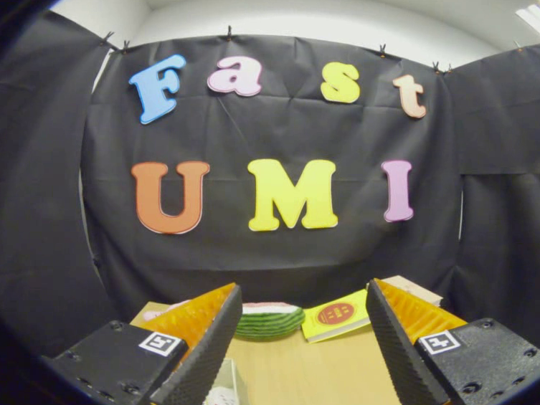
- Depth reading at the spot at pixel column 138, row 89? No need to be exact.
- 0.74 metres
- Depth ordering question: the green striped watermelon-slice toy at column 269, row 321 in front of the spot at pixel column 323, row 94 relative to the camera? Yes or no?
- Yes
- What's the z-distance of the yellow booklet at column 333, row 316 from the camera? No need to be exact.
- 0.58 metres
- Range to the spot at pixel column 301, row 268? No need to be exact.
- 0.85 metres
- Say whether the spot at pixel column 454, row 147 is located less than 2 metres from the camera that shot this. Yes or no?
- Yes
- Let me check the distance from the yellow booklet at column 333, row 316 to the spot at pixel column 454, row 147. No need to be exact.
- 1.04 metres
